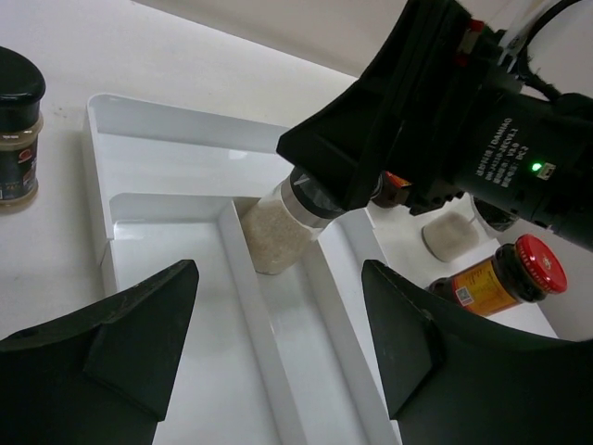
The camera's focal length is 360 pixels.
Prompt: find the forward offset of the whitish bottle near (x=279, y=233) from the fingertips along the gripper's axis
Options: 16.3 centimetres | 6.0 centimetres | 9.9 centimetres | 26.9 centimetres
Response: 9.9 centimetres

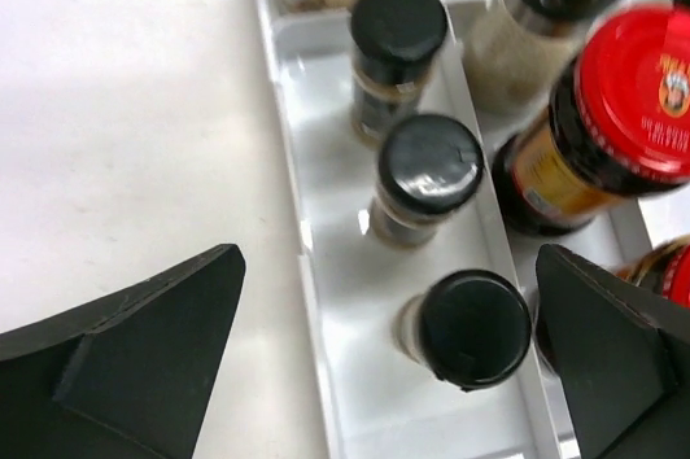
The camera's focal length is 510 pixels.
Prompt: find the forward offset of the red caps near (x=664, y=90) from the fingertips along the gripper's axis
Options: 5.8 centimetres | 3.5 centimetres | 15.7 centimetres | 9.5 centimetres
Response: 5.8 centimetres

